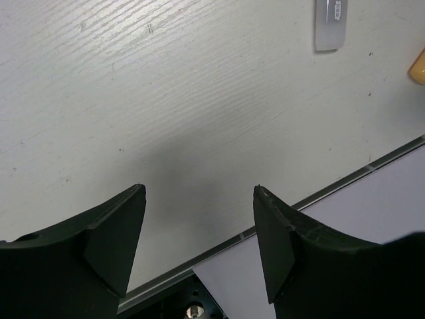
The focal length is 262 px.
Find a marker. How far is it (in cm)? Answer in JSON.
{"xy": [330, 26], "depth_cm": 20.2}
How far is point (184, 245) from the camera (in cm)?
26.5
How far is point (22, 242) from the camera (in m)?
0.068
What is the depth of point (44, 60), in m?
0.193
